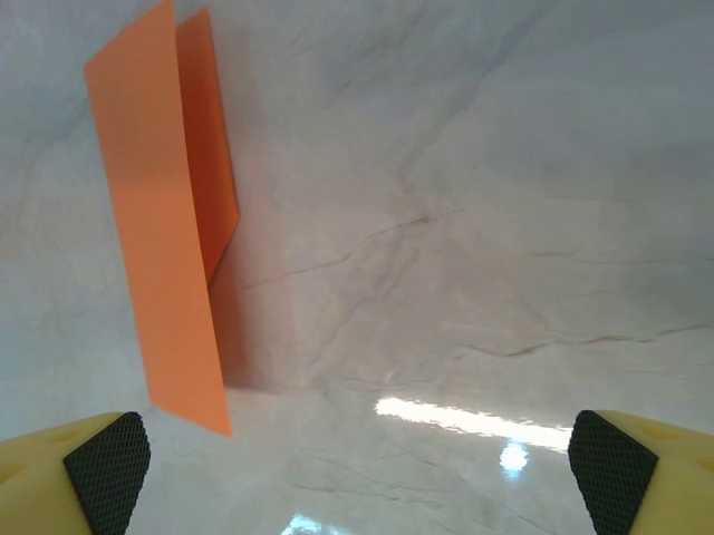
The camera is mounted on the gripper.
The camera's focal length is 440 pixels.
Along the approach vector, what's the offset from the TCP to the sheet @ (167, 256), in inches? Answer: 4.8 in
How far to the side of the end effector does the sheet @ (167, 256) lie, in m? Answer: left by 0.090 m
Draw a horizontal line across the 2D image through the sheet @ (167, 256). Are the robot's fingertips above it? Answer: no
